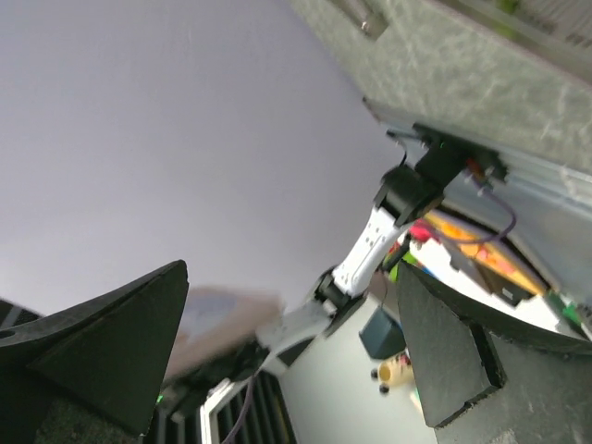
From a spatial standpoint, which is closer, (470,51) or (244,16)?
(470,51)

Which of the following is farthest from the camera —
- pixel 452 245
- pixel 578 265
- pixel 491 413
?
pixel 452 245

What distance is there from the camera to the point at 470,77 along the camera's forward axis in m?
0.393

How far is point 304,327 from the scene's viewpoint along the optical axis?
677 millimetres

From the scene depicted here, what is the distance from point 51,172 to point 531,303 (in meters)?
1.377

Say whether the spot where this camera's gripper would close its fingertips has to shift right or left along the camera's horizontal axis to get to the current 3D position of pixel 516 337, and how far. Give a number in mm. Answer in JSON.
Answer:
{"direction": "right", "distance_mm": 46}

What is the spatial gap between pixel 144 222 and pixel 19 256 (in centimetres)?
25.7

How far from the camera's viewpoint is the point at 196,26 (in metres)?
0.667

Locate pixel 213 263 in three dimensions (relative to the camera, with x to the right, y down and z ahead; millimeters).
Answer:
(-217, 104, 878)

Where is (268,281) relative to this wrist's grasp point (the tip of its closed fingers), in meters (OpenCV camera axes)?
(-0.083, 0.141, 0.793)

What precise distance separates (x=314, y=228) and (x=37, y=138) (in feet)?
1.986

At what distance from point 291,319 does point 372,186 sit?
407 millimetres

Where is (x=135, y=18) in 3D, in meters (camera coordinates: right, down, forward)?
(-0.297, -0.358, 0.637)

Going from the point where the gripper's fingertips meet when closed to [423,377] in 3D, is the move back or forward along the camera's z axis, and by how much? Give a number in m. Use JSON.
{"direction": "back", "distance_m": 0.040}

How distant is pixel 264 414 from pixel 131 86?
2487mm

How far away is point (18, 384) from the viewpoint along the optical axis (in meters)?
0.060

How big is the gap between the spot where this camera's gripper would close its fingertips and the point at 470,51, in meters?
0.323

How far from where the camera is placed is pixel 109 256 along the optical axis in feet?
2.629

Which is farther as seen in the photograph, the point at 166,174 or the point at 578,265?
the point at 166,174

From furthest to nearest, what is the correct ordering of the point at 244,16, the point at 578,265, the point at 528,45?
the point at 244,16
the point at 578,265
the point at 528,45

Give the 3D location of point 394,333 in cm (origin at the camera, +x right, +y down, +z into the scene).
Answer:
(61.2, 75.8, 242.3)

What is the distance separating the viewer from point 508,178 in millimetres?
540

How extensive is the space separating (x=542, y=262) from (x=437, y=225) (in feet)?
0.926

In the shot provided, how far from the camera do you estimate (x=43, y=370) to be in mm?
65

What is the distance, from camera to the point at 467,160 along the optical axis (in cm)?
57.3

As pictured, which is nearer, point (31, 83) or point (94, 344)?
point (94, 344)

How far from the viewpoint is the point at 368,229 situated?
0.620 m
